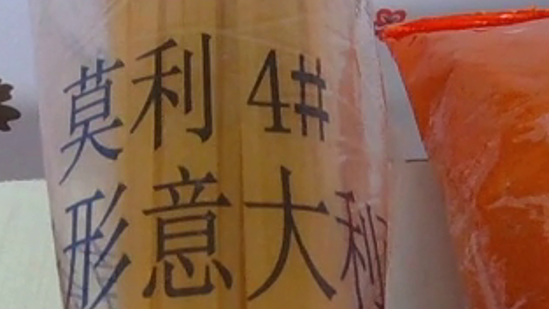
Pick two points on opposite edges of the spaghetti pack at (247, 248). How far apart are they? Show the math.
True size ≈ 3.1 cm
Opposite edges: (59, 266), (387, 236)
Apparent size = √((387 - 59)² + (266 - 236)²) = 329 px
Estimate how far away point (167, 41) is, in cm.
6.1
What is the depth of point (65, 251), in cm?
6.3
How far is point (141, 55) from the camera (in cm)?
6.2
